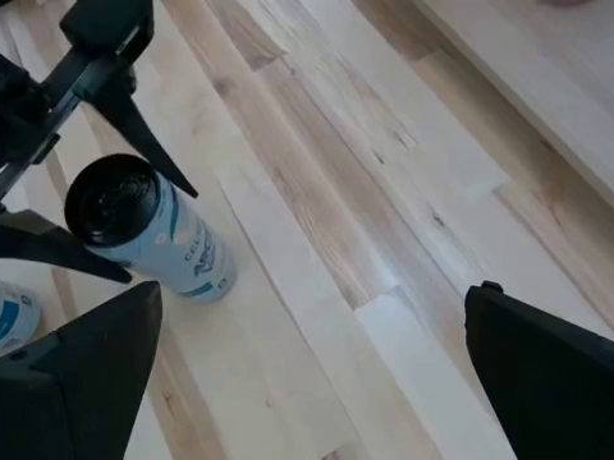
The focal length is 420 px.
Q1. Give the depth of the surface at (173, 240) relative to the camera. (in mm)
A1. 233 millimetres

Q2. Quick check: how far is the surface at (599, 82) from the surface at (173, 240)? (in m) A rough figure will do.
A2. 0.35 metres

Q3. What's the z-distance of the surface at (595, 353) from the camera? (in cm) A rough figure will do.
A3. 7 centimetres

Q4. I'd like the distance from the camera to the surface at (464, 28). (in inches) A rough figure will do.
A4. 14 inches

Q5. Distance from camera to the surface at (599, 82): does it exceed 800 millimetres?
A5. No

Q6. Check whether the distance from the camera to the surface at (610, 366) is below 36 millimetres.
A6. No

